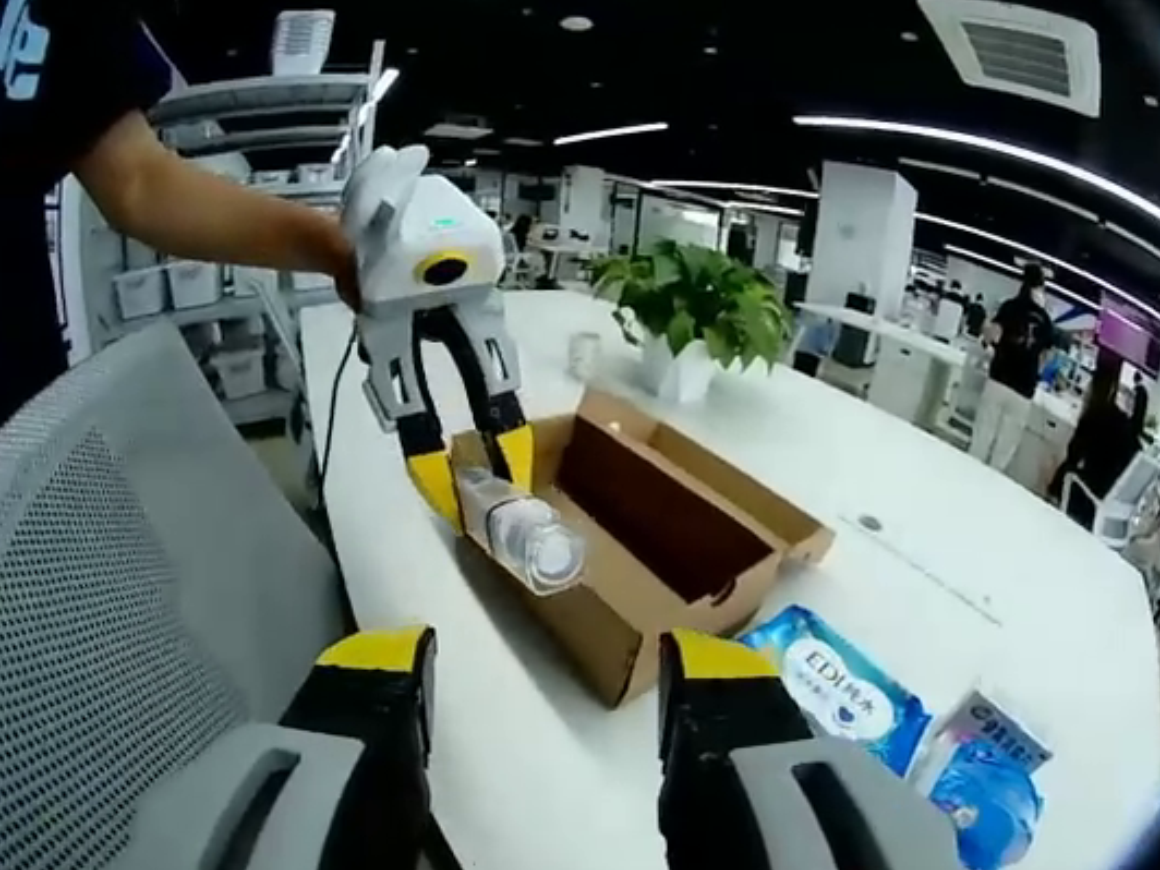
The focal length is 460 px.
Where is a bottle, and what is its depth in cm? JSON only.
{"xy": [513, 524], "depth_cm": 18.6}
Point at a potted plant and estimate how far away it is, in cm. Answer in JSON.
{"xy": [707, 312], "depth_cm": 74.4}
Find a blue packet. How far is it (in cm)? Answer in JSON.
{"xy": [853, 703], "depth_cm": 22.9}
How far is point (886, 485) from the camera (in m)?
0.599
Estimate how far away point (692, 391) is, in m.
0.854
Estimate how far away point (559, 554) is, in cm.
17.1
